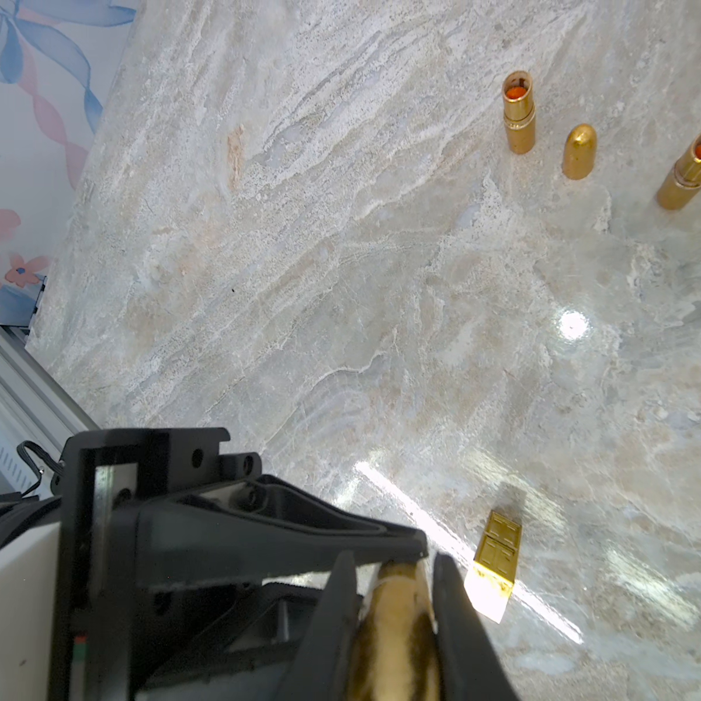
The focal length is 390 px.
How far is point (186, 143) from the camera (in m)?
0.39
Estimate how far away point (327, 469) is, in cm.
32.4
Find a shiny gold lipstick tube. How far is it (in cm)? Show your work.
Location: (520, 83)
Endpoints: (515, 71), (523, 153)
Size in the image = sqrt((523 - 515)^2 + (153 - 71)^2) = 82 px
Actual size ≈ 5.1 cm
Depth = focal length * actual size / size in the image = 390 * 5.1 / 82 = 24.3 cm
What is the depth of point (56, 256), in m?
0.46
